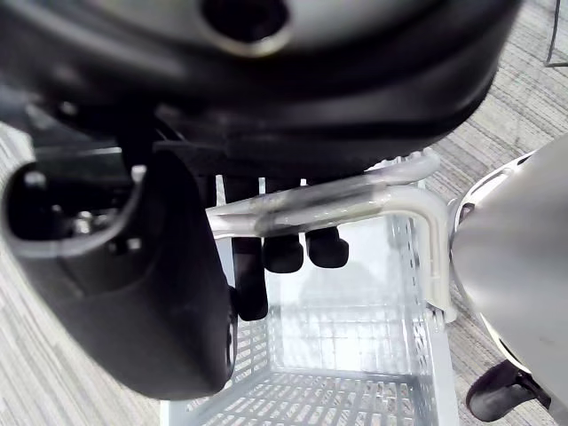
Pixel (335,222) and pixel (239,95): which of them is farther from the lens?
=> pixel (335,222)
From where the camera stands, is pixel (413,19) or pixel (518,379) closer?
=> pixel (413,19)
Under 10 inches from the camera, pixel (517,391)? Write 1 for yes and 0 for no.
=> 1
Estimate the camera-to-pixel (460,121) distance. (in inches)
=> around 2.5 inches
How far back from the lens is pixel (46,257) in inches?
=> around 1.6 inches
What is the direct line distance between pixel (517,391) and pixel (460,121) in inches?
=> around 7.8 inches
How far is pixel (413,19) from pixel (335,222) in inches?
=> around 2.2 inches
